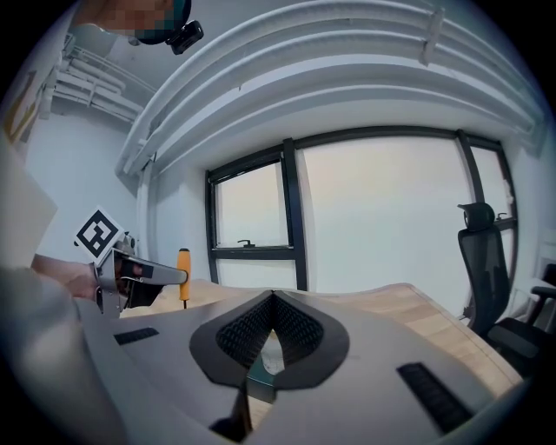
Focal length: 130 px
### Give the depth of the screwdriver @ x=184, y=260 relative to the camera. [centimeters] Number only.
21.1

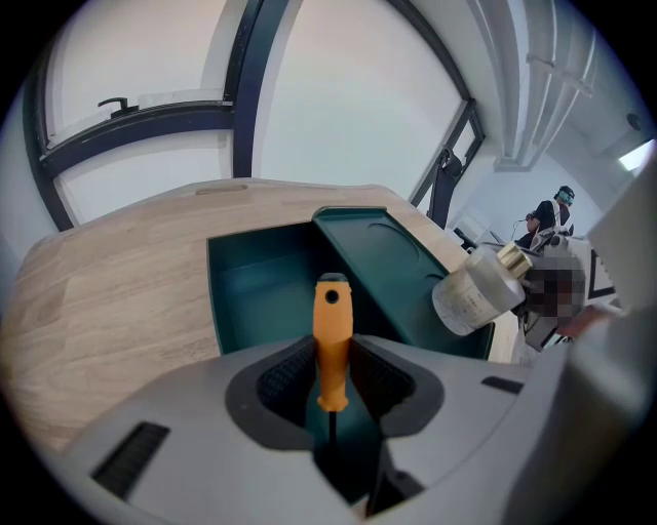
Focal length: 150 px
### Give the depth of the spot at pixel x=300, y=140 relative to the camera. [centimeters] Number only.
60.4

